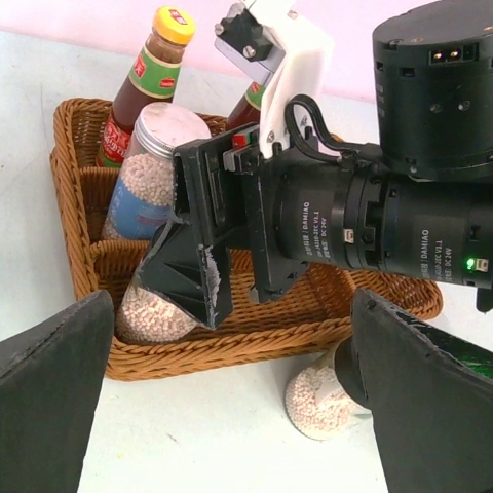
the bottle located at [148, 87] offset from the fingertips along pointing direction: 265 mm
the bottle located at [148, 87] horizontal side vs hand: Left
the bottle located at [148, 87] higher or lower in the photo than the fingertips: Higher
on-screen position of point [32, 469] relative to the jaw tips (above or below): Below
